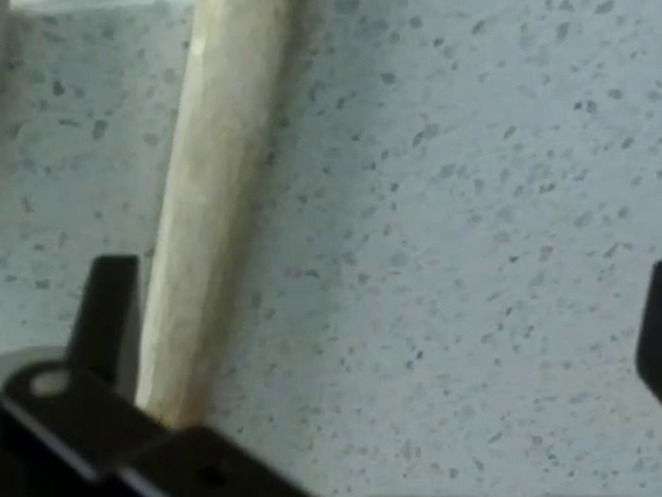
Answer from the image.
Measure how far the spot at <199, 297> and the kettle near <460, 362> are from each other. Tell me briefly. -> I can't answer that: there isn't a kettle in the photo.
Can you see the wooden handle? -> Yes.
